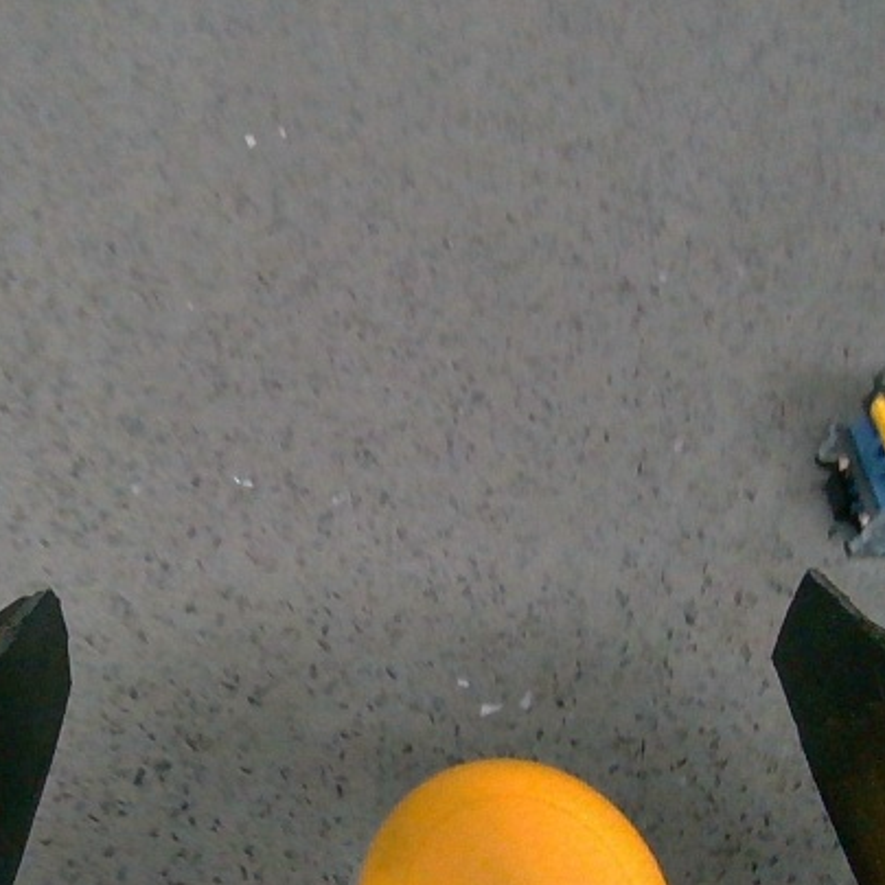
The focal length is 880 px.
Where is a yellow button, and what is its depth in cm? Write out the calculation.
Position in the image: (515, 855)
Edge pixels: (369, 849), (651, 849)
Size in pixels = 651 - 369 = 282 px
Real size ~ 3.4 cm
Depth = focal length * real size / size in pixels = 880 * 3.4 / 282 = 10.6 cm
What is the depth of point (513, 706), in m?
0.19
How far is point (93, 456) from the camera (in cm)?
22.5
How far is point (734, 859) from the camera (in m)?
0.17
